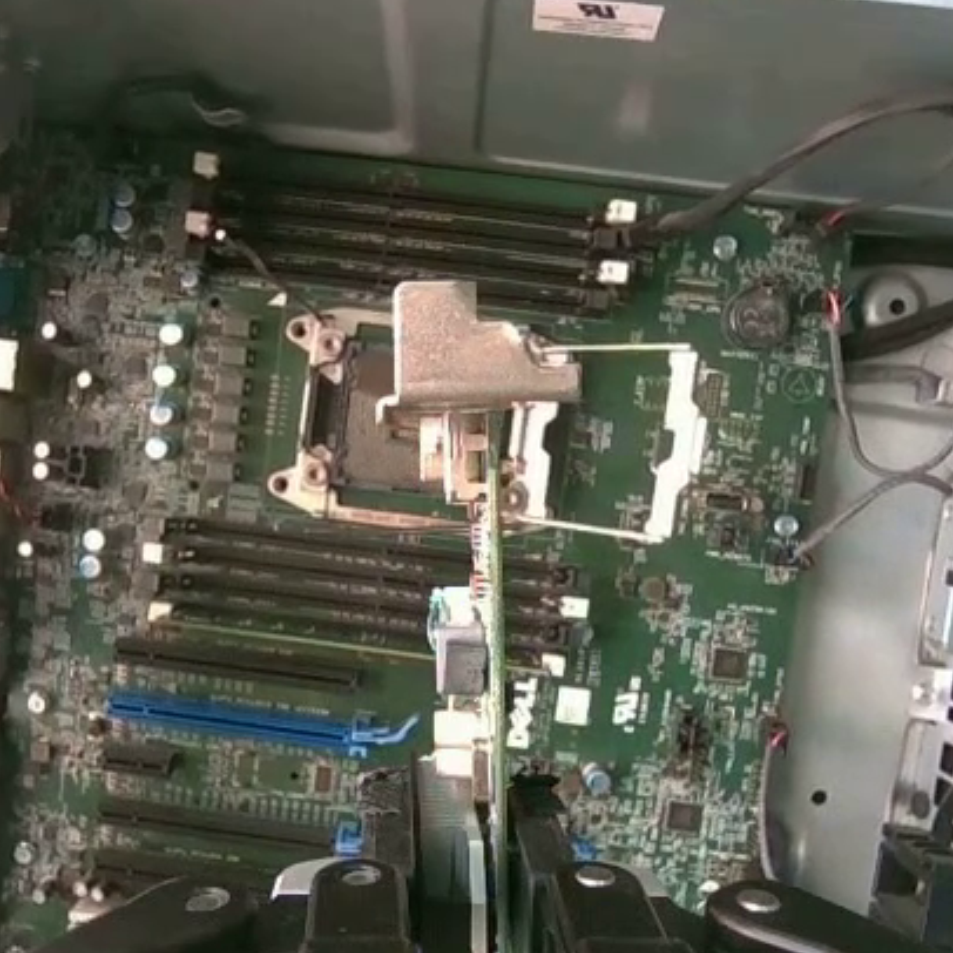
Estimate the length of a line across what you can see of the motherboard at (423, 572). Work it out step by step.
Physical size ≈ 28.2 cm
Endpoints: (20, 540), (794, 603)
Apparent size = sqrt((794 - 20)^2 + (603 - 540)^2) = 777 px
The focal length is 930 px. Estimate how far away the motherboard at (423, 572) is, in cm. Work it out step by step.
Depth = focal length * physical size / apparent size = 930 * 28.2 / 777 = 33.8 cm
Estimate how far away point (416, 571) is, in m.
0.333
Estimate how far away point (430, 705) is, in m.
0.337
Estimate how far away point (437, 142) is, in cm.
31.3
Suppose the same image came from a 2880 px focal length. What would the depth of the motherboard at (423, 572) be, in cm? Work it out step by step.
Depth = focal length * physical size / apparent size = 2880 * 28.2 / 777 = 104.5 cm
